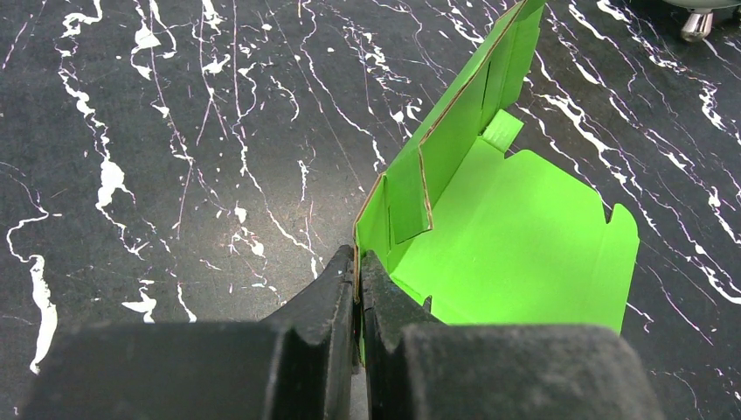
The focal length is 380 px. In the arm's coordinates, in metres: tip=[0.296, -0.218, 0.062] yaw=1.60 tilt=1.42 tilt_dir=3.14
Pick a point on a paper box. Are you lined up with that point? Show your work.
Paper box: pixel (492, 236)
Spot straight below the gripper: (357, 258)
Error right in the image ≈ 0.090 m
Error up in the image ≈ 0.042 m
Image right, in the arm's axes = (cos(yaw), sin(yaw)) = (cos(1.60), sin(1.60)) = (-0.029, 1.000)
Image up, in the arm's axes = (-sin(yaw), cos(yaw)) = (-1.000, -0.029)
Move = error right * image right + error up * image up = 0.090 * (-0.029, 1.000) + 0.042 * (-1.000, -0.029) = (-0.045, 0.089) m
New position = tip + move = (0.296, -0.218) + (-0.045, 0.089) = (0.251, -0.129) m
Distance to move = sqrt((-0.045)^2 + 0.089^2) = 0.100 m
Lined up (within 0.02 m)? 0.100 >= 0.02, so no
